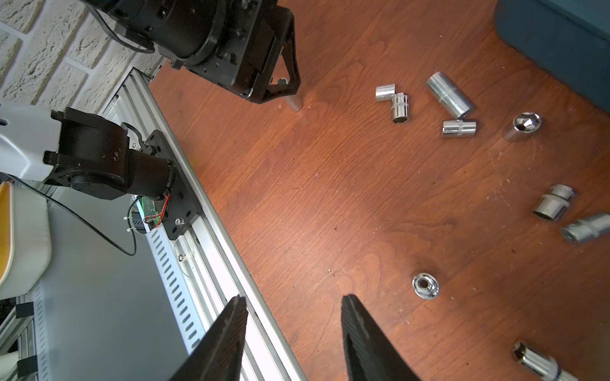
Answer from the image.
Q: Camera distance of the point at x=213, y=319, in cm? A rough figure will do.
A: 28
Q: What's the straight distance from the point at x=213, y=319 over to the point at x=181, y=341, in cm? A rough figure will do.
A: 6
Q: What's the range from the camera to the point at x=117, y=223, in cm? A rough figure will do.
A: 40
